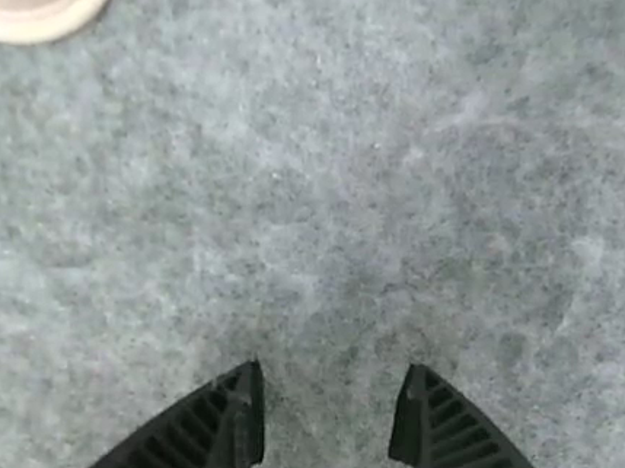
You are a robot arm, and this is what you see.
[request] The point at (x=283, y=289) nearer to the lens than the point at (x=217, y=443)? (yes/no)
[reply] no
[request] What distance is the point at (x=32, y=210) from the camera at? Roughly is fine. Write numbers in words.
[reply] twelve centimetres
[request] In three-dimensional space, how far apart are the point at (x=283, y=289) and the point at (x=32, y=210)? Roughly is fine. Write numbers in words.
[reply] five centimetres
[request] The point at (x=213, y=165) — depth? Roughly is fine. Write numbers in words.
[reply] thirteen centimetres
